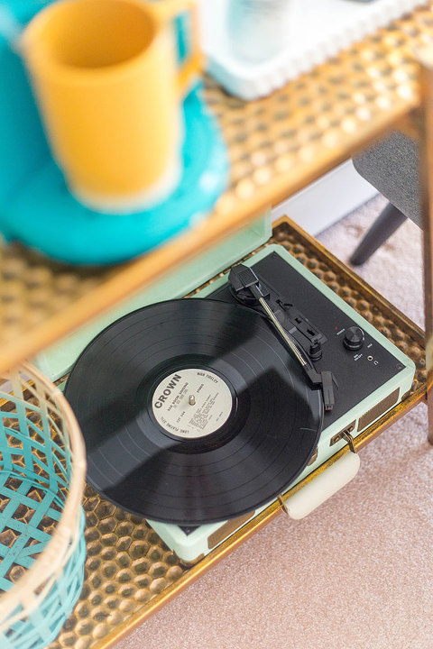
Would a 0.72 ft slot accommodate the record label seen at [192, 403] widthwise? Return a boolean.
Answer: True
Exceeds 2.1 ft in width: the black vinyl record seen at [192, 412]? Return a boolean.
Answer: False
